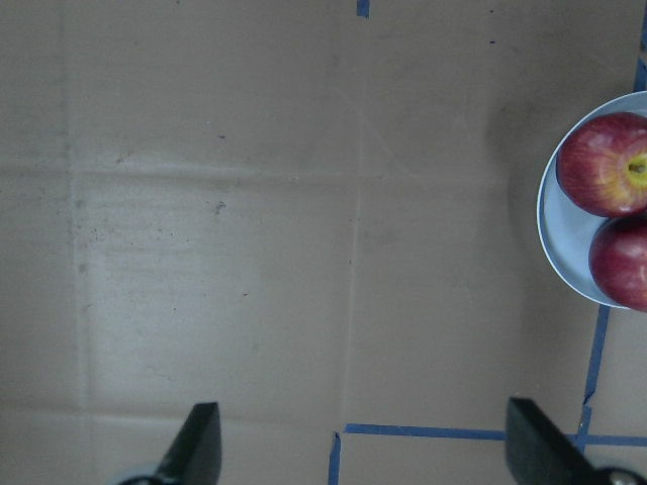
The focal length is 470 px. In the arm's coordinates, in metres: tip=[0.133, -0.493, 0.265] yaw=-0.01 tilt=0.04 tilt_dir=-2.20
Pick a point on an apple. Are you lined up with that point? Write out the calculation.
Apple: at (603, 156)
Where the gripper would land: (346, 271)
Offset right in the picture ≈ 0.184 m
Offset up in the picture ≈ 0.096 m
Picture right, in the arm's axes = (cos(yaw), sin(yaw)) = (cos(-0.01), sin(-0.01)) = (1.000, -0.010)
Picture up, in the arm's axes = (-sin(yaw), cos(yaw)) = (0.010, 1.000)
Move = offset right × picture right + offset up × picture up = 0.184 × (1.000, -0.010) + 0.096 × (0.010, 1.000) = (0.185, 0.094) m
New position = tip + move = (0.133, -0.493) + (0.185, 0.094) = (0.318, -0.399) m
Distance to move = √(0.185² + 0.094²) = 0.208 m
Lined up (within 0.02 m)? 0.208 ≥ 0.02, so no
